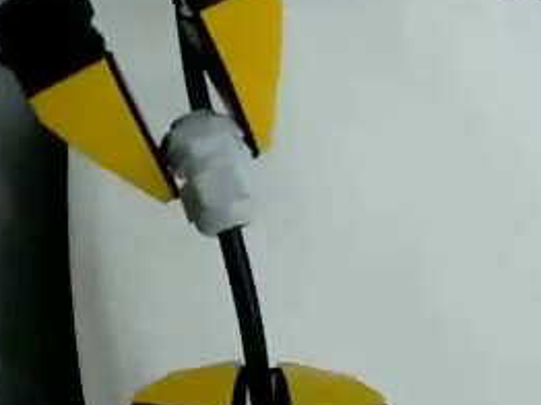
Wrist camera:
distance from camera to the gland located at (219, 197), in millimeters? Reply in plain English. Along the camera's viewing axis, the gland located at (219, 197) is 107 millimeters out.
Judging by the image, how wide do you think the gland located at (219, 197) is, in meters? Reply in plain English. The width of the gland located at (219, 197) is 0.019 meters.
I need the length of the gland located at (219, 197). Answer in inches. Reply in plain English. End to end, the gland located at (219, 197) spans about 1.3 inches.
